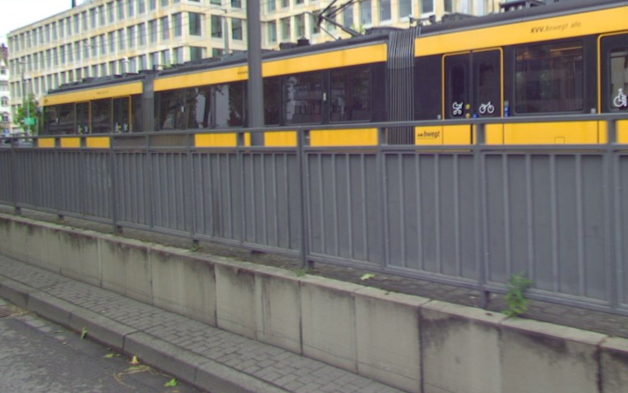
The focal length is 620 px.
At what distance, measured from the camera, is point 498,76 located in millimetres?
14210

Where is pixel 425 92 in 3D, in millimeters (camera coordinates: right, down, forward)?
(2424, -2181, 13139)

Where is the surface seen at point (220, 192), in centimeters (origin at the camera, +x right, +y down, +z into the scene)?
(-68, -4, 488)

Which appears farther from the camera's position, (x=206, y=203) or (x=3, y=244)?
(x=3, y=244)

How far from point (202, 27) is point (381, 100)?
61.6m

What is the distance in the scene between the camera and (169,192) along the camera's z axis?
18.1ft

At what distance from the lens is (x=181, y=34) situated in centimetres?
7047

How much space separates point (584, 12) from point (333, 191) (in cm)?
862

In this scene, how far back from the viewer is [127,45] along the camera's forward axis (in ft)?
264

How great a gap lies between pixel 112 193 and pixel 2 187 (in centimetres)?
337

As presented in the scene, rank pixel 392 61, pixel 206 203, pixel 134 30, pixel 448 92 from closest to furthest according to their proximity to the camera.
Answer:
pixel 206 203 → pixel 448 92 → pixel 392 61 → pixel 134 30

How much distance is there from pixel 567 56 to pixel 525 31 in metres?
2.37

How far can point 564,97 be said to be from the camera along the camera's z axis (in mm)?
12995

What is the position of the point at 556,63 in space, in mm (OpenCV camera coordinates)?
(5139, -2719, 12380)

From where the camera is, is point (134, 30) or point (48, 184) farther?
point (134, 30)

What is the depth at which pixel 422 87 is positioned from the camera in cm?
1320

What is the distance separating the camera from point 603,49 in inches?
393

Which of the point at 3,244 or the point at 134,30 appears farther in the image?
the point at 134,30

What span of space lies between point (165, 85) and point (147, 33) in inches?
2291

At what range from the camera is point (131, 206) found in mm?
6000

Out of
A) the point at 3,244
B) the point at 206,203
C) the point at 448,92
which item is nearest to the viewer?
the point at 206,203

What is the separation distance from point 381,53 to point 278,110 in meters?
4.40

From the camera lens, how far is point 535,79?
535 inches
